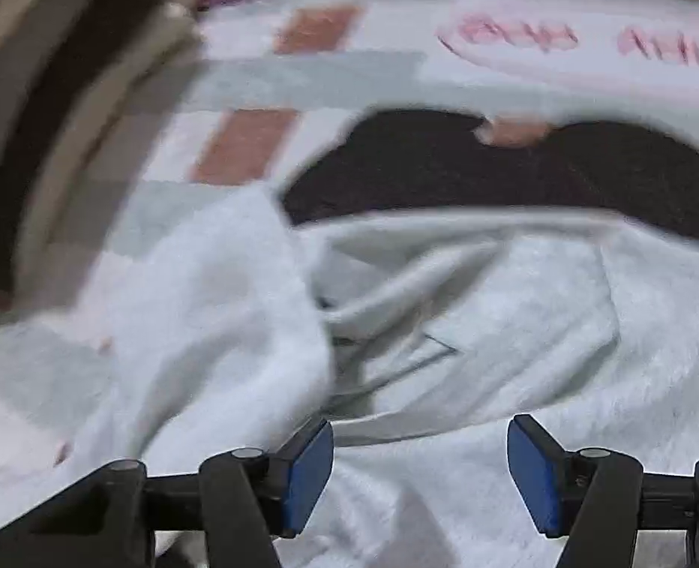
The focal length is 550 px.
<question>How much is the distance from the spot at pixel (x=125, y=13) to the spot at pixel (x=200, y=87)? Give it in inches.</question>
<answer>4.2</answer>
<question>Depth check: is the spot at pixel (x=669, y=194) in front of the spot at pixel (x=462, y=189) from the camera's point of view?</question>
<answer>Yes</answer>
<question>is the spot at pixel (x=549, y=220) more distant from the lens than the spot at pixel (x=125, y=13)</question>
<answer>No</answer>
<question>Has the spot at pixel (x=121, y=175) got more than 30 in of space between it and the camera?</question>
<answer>No</answer>
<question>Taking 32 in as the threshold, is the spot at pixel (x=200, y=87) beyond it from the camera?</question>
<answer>No</answer>
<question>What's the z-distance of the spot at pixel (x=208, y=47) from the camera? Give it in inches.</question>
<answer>18.6</answer>
